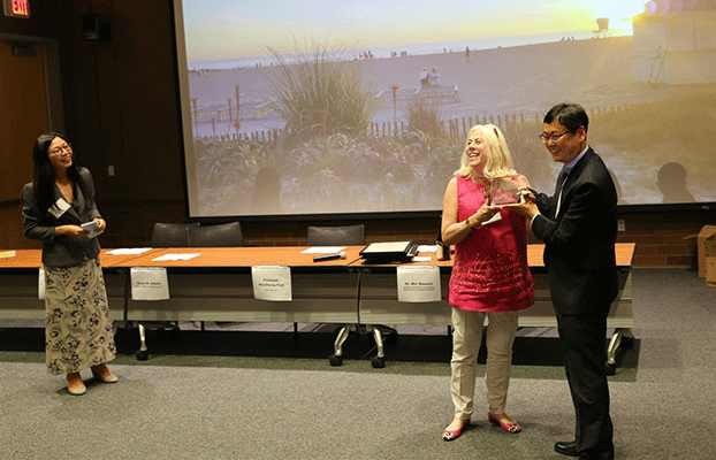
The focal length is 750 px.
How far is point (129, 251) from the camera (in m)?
5.551
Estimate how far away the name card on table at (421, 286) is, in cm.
425.4
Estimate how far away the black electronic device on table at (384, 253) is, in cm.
446.1
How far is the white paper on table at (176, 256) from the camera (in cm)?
518.2
